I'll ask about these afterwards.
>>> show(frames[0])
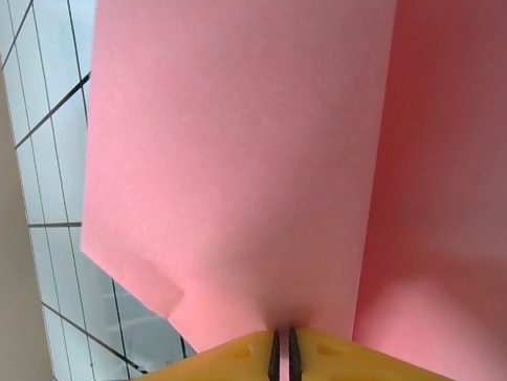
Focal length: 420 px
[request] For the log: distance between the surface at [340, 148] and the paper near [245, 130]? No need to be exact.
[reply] 25 millimeters
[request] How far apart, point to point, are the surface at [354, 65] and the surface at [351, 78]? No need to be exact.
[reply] 3 millimeters
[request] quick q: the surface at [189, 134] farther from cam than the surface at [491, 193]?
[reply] Yes
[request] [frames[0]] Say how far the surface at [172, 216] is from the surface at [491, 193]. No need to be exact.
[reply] 90 millimeters
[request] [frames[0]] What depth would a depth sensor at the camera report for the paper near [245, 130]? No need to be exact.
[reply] 111 millimeters
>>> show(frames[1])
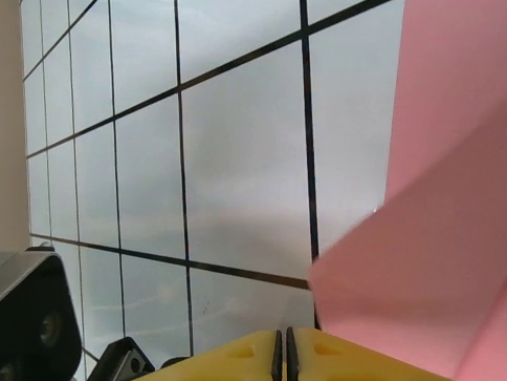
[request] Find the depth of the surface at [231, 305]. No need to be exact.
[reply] 207 millimeters
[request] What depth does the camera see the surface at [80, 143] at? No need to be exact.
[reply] 383 millimeters
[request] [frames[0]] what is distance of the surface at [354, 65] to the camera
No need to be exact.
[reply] 99 millimeters
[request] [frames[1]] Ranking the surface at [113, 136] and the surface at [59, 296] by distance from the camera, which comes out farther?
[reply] The surface at [113, 136]
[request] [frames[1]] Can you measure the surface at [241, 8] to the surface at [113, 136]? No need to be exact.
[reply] 167 millimeters
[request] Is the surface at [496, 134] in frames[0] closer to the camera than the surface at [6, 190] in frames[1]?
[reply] Yes
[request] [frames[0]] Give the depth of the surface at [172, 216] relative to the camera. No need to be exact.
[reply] 132 millimeters
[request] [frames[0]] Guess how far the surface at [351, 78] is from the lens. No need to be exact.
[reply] 100 millimeters
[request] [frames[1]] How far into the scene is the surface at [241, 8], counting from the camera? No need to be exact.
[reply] 194 millimeters
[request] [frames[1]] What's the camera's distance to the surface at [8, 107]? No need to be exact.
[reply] 634 millimeters
